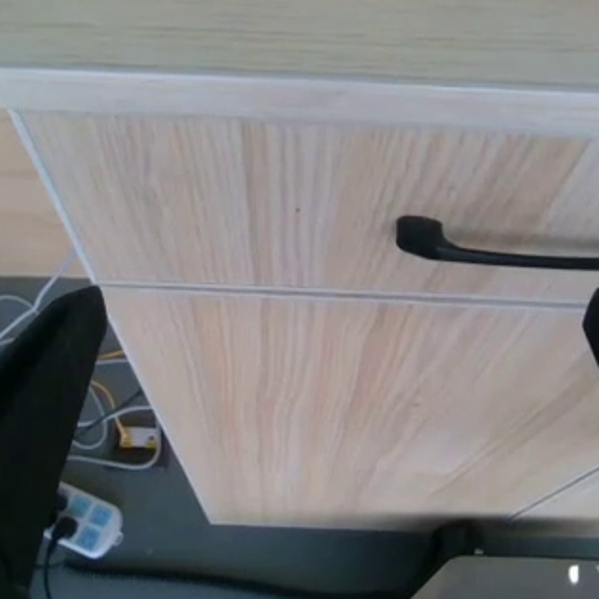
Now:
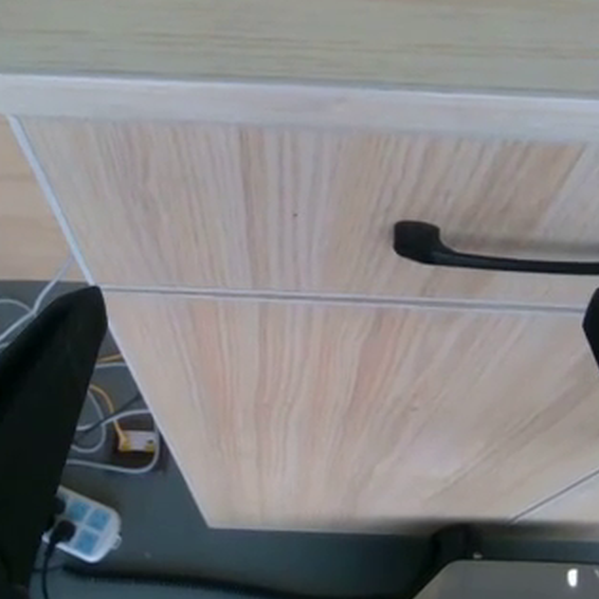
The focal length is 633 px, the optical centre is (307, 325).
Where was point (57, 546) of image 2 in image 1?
[59, 543]
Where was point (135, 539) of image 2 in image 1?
[137, 535]
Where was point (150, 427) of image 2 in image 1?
[151, 423]
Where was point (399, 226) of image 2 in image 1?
[401, 221]
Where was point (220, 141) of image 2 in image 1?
[222, 135]
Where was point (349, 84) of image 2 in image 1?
[352, 78]
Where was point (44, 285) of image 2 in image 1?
[45, 281]
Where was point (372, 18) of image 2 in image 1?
[375, 11]
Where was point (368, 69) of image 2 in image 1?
[371, 62]
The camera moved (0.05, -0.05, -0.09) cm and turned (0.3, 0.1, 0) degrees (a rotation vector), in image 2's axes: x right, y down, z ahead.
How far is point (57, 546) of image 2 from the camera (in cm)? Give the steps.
In image 1: (59, 543)
Lens distortion: small
With the camera's turn undone = (59, 543) rotated by (-0.3, -0.1, 0) degrees = (57, 547)
Disparity in y = 547 − 546 = 1 px, too small to triangulate
Depth ≈ 92.7 cm
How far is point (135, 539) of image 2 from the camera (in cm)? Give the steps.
In image 1: (137, 535)
Lens distortion: small
With the camera's turn undone = (137, 535) rotated by (-0.3, -0.1, 0) degrees = (136, 539)
Disparity in x = 136 − 135 = 1 px, too small to triangulate
Depth ≈ 95.1 cm
